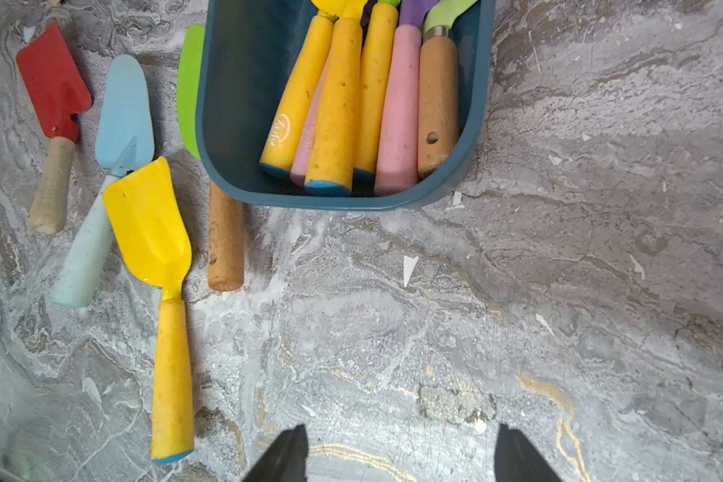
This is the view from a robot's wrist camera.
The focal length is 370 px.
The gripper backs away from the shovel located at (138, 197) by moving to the right.
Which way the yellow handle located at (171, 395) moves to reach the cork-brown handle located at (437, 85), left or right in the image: right.
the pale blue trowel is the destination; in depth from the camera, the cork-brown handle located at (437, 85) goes farther
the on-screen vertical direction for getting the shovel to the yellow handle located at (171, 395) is down
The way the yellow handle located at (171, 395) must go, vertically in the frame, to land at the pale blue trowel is up.
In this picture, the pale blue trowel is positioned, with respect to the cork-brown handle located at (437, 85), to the left.
